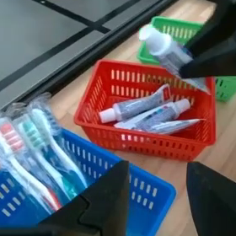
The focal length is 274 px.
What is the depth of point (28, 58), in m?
1.809
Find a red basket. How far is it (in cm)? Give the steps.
Pixel: (145, 138)
Endpoints: (81, 99), (215, 120)
Apparent size = √((215 - 81)² + (120 - 99)²) = 136 px
Real size ≈ 15.2 cm
Depth = focal length · real size / apparent size = 274 · 15.2 / 136 = 30.6 cm
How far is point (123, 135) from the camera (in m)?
0.303
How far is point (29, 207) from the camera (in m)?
0.288
